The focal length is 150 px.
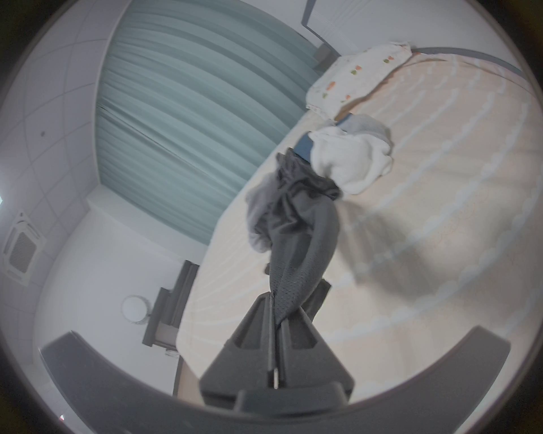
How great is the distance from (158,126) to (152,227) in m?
1.902

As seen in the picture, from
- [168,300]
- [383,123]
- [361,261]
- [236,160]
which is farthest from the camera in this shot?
[168,300]

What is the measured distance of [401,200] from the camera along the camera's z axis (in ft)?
0.556

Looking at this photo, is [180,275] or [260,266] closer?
[260,266]

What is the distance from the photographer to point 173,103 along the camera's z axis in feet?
3.483

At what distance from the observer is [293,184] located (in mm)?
300

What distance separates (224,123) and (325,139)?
4.470ft

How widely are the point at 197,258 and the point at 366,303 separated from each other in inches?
119.18

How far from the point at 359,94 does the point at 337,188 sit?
0.378 metres

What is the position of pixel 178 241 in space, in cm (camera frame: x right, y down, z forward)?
(-180.4, 47.3, 252.8)

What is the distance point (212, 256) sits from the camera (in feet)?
3.408

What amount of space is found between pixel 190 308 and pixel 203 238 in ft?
6.427

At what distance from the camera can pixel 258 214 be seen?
423 mm

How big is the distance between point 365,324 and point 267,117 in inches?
58.63

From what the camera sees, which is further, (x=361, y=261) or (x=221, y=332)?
(x=221, y=332)

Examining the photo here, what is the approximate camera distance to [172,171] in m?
1.647

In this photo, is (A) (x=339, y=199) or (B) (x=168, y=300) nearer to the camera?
(A) (x=339, y=199)

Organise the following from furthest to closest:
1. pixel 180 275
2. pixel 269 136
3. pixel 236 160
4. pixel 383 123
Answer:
pixel 180 275 > pixel 236 160 > pixel 269 136 > pixel 383 123

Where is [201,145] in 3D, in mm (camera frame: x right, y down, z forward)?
(-751, -780, 1399)

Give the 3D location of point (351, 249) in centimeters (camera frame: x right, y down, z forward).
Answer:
(12.7, 5.1, 21.0)

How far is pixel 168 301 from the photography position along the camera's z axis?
189.0cm

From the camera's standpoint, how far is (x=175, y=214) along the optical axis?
224.5 cm

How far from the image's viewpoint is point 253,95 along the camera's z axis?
1048 mm
